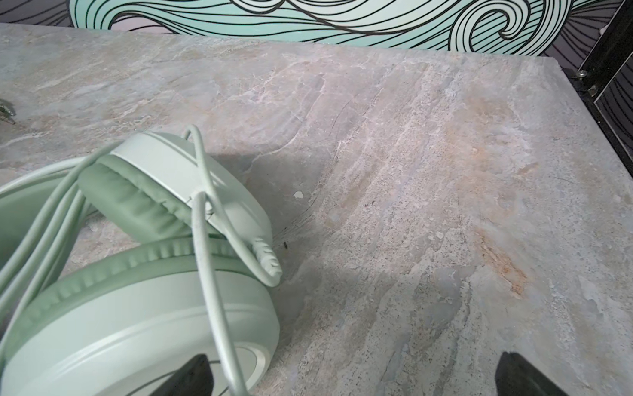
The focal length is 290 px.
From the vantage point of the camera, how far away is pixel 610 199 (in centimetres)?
22.9

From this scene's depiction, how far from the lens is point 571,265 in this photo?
0.651ft

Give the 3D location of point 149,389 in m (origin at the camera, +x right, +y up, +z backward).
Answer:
(-0.065, -0.071, -0.123)

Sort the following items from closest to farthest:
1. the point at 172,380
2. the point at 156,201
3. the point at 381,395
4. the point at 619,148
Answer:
the point at 172,380 < the point at 156,201 < the point at 381,395 < the point at 619,148

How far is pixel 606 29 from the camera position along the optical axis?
1.106 ft

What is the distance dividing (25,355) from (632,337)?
316 mm

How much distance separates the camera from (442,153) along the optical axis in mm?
276

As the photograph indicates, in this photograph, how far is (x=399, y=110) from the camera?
31.9 centimetres

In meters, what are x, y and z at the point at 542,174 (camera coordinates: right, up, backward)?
(0.216, 0.021, -0.251)

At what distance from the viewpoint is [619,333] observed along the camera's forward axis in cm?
16.9

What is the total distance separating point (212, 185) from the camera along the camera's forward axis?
5.60 inches

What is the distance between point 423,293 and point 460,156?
5.61 inches

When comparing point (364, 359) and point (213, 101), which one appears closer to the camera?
point (364, 359)

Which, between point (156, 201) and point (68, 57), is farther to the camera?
point (68, 57)

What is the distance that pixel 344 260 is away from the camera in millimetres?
218

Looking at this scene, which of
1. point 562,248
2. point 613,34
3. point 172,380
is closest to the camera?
point 172,380

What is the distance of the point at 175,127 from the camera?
1.055 feet

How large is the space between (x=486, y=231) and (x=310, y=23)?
1.157ft

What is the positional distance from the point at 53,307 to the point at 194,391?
6.4cm

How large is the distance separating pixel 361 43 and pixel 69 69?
368mm

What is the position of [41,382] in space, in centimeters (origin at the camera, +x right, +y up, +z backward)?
(-8.8, -5.6, -10.6)

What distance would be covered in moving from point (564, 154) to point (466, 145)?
0.324ft

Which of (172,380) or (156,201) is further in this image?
(156,201)
